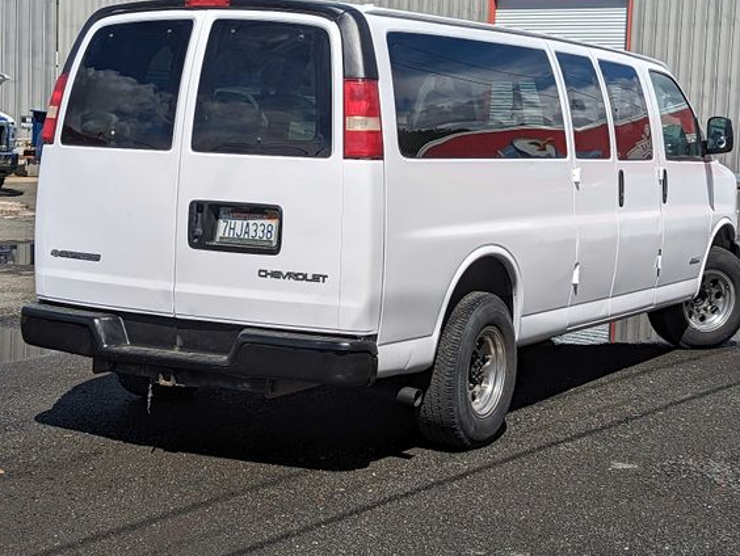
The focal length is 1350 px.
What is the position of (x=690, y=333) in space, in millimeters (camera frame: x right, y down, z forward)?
(2370, 411, 10007)

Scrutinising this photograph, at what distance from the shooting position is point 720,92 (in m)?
29.6

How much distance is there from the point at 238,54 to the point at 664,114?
12.5ft

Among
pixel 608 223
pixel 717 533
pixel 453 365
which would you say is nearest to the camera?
pixel 717 533

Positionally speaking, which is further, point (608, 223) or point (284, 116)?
point (608, 223)

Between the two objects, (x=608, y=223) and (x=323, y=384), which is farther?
(x=608, y=223)

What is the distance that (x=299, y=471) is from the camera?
6.39 m

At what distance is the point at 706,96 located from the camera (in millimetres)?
29724

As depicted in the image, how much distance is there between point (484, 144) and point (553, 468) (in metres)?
1.67

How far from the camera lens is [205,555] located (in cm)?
513

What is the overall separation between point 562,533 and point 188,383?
74.7 inches

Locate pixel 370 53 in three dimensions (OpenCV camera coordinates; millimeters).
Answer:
(3, -1027, 6112)

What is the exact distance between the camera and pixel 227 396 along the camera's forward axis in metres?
7.93

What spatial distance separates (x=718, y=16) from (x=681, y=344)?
21017mm

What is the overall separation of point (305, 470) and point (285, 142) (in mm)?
1564

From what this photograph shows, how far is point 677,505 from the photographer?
19.5 ft

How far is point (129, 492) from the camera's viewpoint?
594 cm

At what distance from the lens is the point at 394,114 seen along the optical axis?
242 inches

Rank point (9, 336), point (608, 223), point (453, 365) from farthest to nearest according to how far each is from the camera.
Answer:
point (9, 336) > point (608, 223) > point (453, 365)

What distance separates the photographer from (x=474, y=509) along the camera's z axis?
5801 millimetres

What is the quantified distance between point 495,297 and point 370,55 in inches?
61.2

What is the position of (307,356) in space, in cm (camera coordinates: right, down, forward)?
(-28, 35, 599)

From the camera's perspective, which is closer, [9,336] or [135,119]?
[135,119]
